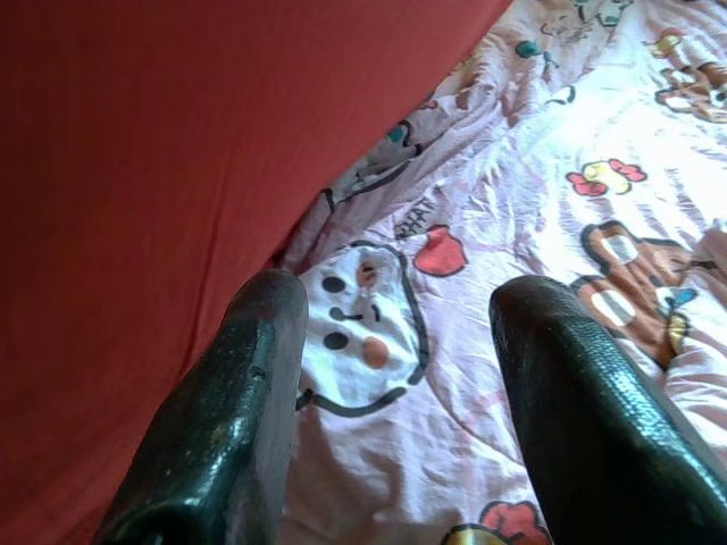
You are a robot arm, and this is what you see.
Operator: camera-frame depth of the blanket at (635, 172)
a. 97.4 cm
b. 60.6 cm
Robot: b.
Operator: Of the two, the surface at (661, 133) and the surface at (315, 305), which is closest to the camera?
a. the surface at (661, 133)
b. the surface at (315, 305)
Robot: b.
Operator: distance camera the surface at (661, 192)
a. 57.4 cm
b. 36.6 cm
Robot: a.
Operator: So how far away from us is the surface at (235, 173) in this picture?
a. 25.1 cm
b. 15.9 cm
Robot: b.
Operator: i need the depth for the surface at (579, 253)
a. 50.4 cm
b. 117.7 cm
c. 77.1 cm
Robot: a.
